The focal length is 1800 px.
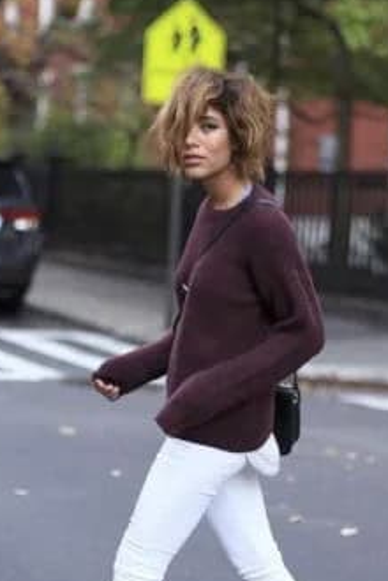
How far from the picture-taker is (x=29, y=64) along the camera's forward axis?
33.5m

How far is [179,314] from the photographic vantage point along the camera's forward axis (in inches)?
184

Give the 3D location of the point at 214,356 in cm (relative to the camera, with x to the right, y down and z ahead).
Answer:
(5, 17, 455)

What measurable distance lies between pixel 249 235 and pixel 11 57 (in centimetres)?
2786

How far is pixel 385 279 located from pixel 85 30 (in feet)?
29.7

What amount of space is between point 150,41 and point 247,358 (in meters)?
12.8

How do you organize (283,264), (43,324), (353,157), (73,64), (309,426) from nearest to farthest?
1. (283,264)
2. (309,426)
3. (43,324)
4. (353,157)
5. (73,64)

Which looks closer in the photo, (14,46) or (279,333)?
(279,333)

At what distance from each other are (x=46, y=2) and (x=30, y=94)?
61.9 feet

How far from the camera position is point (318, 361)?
15.8 meters

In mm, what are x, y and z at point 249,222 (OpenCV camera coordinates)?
(139, -170, 4516)

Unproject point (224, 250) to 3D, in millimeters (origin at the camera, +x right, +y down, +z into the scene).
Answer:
(78, -100, 4532)

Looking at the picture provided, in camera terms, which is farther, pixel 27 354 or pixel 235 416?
pixel 27 354

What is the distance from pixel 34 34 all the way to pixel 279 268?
37.3 m

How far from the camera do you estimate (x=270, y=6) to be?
24.1 m

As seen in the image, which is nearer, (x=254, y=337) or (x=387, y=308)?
(x=254, y=337)

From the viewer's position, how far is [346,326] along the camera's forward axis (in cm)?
1918

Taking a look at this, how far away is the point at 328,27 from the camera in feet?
78.0

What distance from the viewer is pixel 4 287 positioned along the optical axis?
19.3 m

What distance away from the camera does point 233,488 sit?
4.71 metres

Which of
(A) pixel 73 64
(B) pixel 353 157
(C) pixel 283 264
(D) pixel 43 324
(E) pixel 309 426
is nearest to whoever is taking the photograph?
(C) pixel 283 264

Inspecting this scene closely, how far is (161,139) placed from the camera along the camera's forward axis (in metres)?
4.60

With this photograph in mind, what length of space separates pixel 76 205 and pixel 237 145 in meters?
25.3
